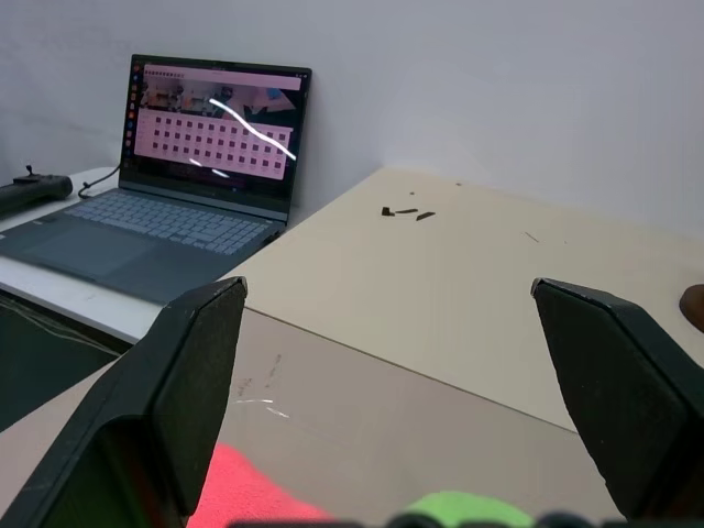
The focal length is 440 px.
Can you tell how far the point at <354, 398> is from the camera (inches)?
10.1
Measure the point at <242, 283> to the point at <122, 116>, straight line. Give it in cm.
90.2
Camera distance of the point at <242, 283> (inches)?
4.1
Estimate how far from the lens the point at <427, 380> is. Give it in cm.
27.5
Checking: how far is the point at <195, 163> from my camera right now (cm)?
70.2
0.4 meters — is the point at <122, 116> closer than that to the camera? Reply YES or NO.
NO
